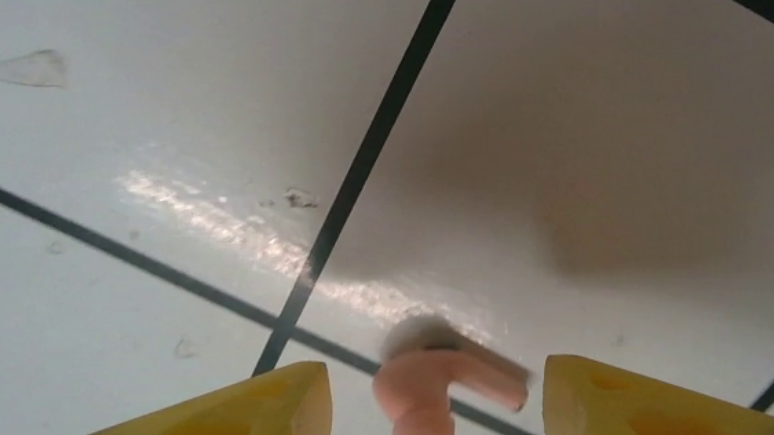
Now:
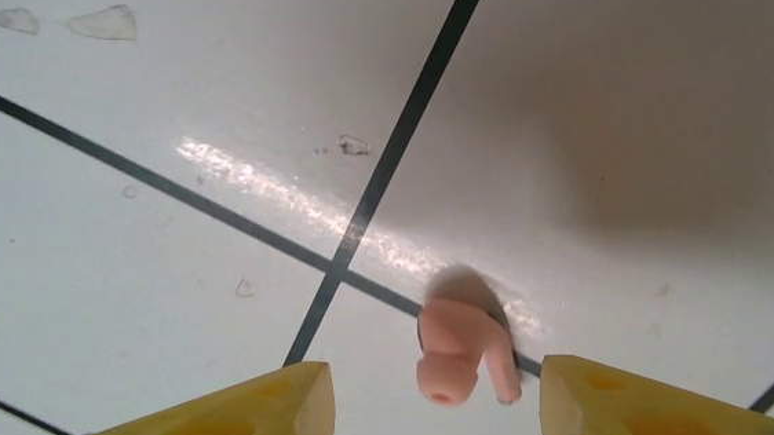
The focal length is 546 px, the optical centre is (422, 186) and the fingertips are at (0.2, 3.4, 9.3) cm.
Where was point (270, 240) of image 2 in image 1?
[212, 296]
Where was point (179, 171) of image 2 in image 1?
[112, 225]
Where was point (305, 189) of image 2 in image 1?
[249, 243]
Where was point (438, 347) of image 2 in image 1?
[405, 403]
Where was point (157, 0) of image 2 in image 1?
[89, 46]
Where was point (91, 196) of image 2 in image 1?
[12, 252]
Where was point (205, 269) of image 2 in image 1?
[141, 328]
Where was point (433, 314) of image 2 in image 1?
[392, 369]
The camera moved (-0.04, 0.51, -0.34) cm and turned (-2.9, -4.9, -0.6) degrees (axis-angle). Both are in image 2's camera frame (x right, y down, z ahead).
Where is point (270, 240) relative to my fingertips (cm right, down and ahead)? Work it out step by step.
Same point in image 1: (212, 296)
Lens distortion: small
With the camera's turn undone = (212, 296) rotated by (2.9, 4.9, 0.6) degrees = (265, 263)
Parallax in y = 263 − 240 = 23 px
Pixels from centre = 263 − 186 = 77 px
Depth = (focal length × move down − pixels from centre × move ahead) / parallax = (546 × 0.51 − 77 × (-0.34)) / 23 = (278.46 − (-26.18)) / 23 = 304.64 / 23 = 13.2 cm
Right of the camera = (x − centre x) × depth / focal length = (270 − 422) × 13.2 / 546 = -3.7 cm
Down from the camera = (y − centre y) × depth / focal length = (240 − 186) × 13.2 / 546 = 1.3 cm
From the fingertips = (right, down, depth) − fingertips = (-3.7, 1.3, 13.2) − (0.2, 3.4, 9.3) = (-3.9, -2.1, 3.9) cm
Would the fingertips close on that exact spot? no
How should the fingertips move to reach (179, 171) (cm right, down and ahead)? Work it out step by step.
Same point in image 1: (112, 225)
Lens distortion: small
With the camera's turn undone = (112, 225) rotated by (2.9, 4.9, 0.6) degrees = (171, 193)
Parallax in y = 193 − 171 = 22 px
Pixels from centre = 193 − 186 = 7 px
Depth = (focal length × move down − pixels from centre × move ahead) / parallax = (546 × 0.51 − 7 × (-0.34)) / 22 = (278.46 − (-2.38)) / 22 = 280.84 / 22 = 12.8 cm
Right of the camera = (x − centre x) × depth / focal length = (179 − 422) × 12.8 / 546 = -5.7 cm
Down from the camera = (y − centre y) × depth / focal length = (171 − 186) × 12.8 / 546 = -0.4 cm
From the fingertips = (right, down, depth) − fingertips = (-5.7, -0.4, 12.8) − (0.2, 3.4, 9.3) = (-5.9, -3.8, 3.5) cm
Would the fingertips close on that exact spot? no
